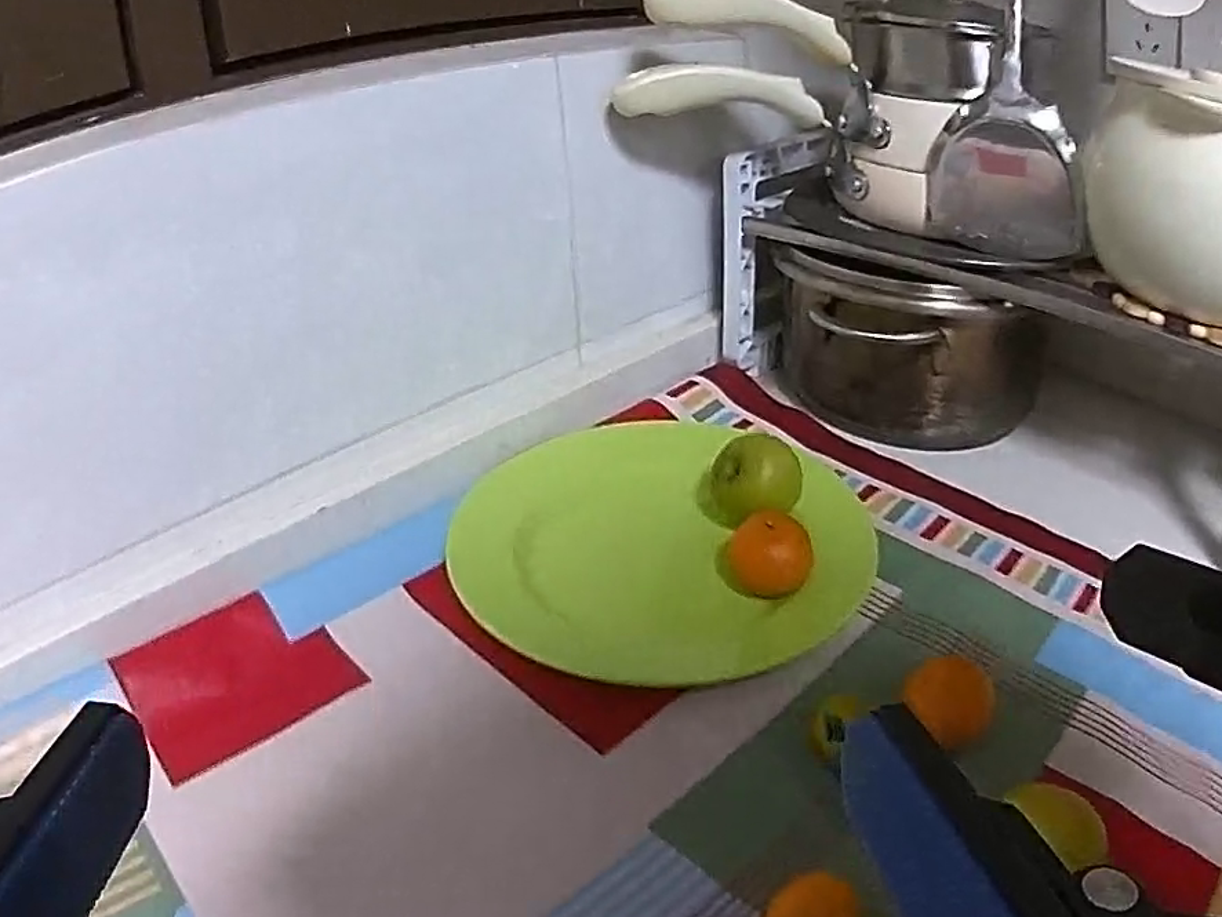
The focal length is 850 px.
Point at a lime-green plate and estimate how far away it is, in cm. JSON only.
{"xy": [586, 579], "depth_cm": 42.6}
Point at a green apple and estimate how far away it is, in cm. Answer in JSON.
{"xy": [755, 477], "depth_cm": 42.2}
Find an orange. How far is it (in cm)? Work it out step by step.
Location: (770, 553)
Edge pixels: (737, 589), (801, 525)
Size in pixels = √((801 − 737)² + (589 − 525)²) = 91 px
Physical size ≈ 4.4 cm
Distance = focal length × physical size ÷ size in pixels = 850 × 4.4 ÷ 91 = 41.1 cm
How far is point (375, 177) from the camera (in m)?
0.407
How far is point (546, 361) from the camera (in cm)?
52.9
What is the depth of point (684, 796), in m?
0.311
